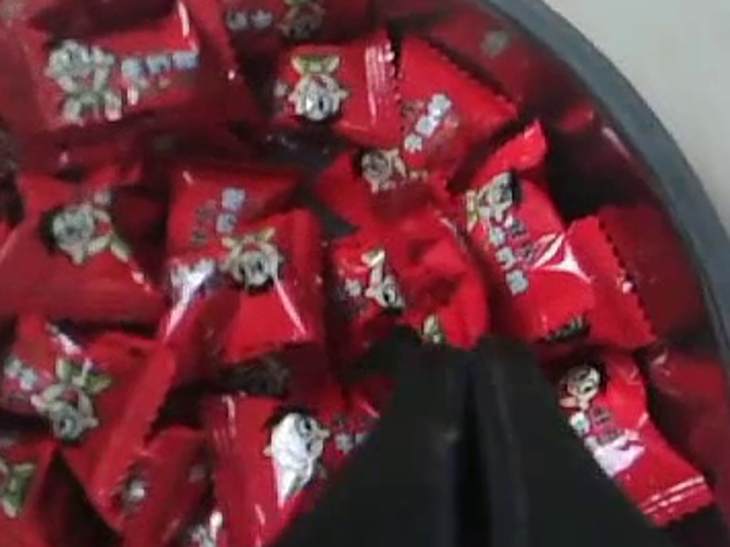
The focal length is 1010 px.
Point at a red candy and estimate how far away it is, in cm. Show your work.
Location: (605, 397)
Edges: (582, 361), (678, 520)
Size in the image = sqrt((678 - 582)^2 + (520 - 361)^2) = 186 px
Real size ≈ 3.5 cm
Depth = focal length * real size / size in the image = 1010 * 3.5 / 186 = 19.0 cm
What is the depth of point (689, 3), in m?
0.240
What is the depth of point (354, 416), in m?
0.202
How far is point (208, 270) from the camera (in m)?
0.191
